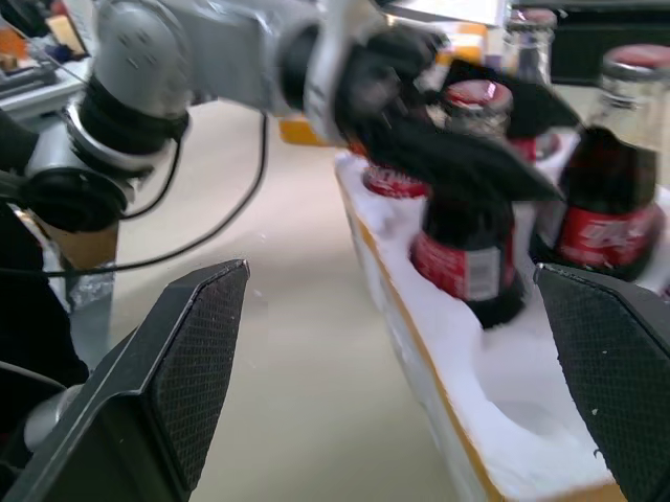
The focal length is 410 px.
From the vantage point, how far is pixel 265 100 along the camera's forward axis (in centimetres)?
23.0

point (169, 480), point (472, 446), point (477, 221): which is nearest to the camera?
point (169, 480)

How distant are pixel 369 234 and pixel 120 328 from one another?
0.793ft

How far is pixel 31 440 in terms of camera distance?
36.0cm

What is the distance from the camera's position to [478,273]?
212 mm

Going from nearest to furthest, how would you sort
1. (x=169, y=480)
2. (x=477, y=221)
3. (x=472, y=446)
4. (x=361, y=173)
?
(x=169, y=480), (x=472, y=446), (x=477, y=221), (x=361, y=173)

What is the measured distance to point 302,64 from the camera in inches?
8.00

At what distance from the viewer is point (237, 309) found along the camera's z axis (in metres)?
0.09

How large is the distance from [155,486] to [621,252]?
247 millimetres

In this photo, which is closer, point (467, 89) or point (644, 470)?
point (644, 470)

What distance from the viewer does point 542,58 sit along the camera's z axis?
27.3 centimetres

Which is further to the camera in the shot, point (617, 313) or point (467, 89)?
point (467, 89)

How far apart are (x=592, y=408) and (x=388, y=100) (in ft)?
0.51

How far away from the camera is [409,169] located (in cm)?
19.5

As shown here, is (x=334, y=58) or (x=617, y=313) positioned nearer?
(x=617, y=313)

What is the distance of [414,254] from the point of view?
23.3 cm

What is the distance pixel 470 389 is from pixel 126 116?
25.4 centimetres

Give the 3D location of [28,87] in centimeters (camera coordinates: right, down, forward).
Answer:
(-82.2, -44.8, 110.4)

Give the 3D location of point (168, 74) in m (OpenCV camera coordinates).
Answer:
(-0.095, -0.103, 0.237)

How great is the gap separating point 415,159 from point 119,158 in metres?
0.21

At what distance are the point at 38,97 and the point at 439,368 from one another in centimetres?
126.0

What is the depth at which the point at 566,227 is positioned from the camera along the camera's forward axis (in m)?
0.22

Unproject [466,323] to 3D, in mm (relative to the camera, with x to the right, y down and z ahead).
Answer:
(65, 35, 199)
